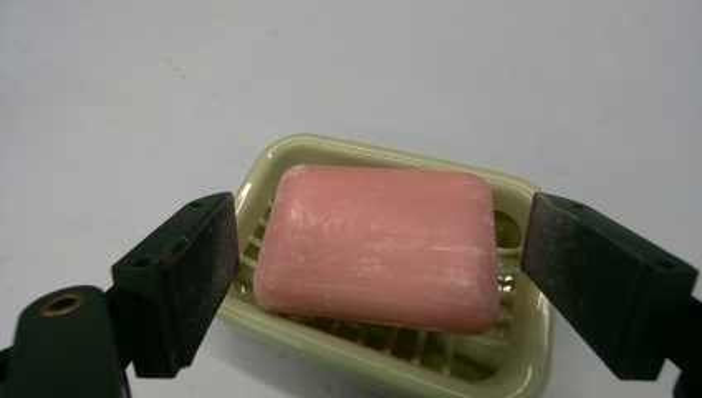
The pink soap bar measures 5.1 cm across.
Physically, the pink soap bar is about 7.4 cm in length.
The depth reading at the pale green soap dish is 11.1 cm.
